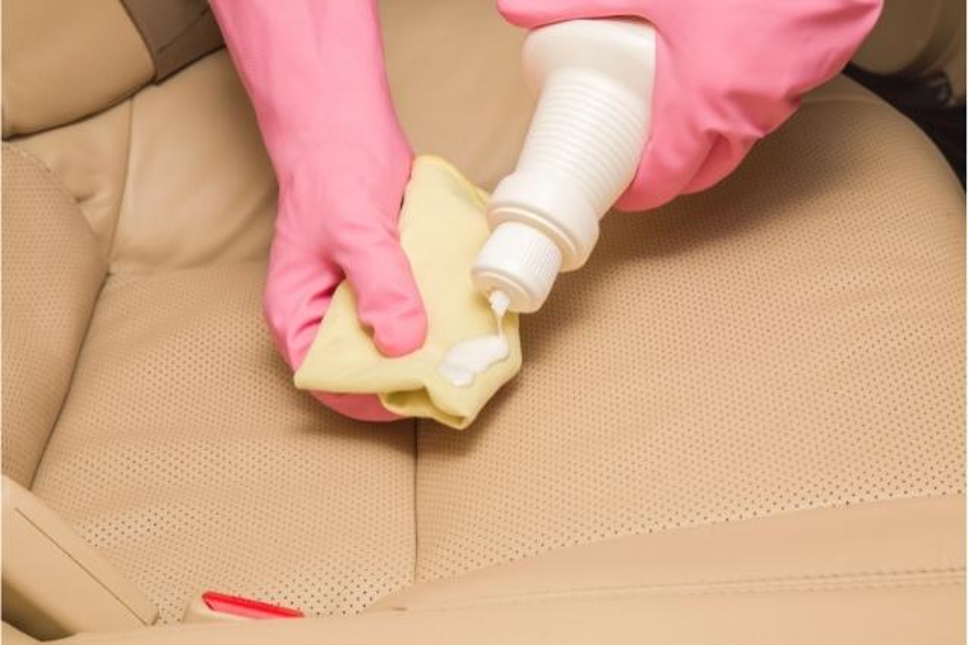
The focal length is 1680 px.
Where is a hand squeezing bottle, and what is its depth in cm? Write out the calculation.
Position in the image: (568, 155)
Endpoints: (510, 310), (619, 18)
Size in pixels = sqrt((619 - 510)^2 + (310 - 18)^2) = 312 px
True size ≈ 14.5 cm
Depth = focal length * true size / size in pixels = 1680 * 14.5 / 312 = 78.1 cm
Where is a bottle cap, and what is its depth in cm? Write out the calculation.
Position in the image: (518, 266)
Endpoints: (490, 235), (546, 296)
Size in pixels = sqrt((546 - 490)^2 + (296 - 235)^2) = 83 px
True size ≈ 3.8 cm
Depth = focal length * true size / size in pixels = 1680 * 3.8 / 83 = 76.9 cm
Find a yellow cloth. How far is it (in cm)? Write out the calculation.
Position in the image: (445, 302)
Endpoints: (387, 409), (463, 178)
Size in pixels = sqrt((463 - 387)^2 + (409 - 178)^2) = 243 px
True size ≈ 11.6 cm
Depth = focal length * true size / size in pixels = 1680 * 11.6 / 243 = 80.2 cm
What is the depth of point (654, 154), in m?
0.800
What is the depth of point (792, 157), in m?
0.896
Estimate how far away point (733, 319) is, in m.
0.825
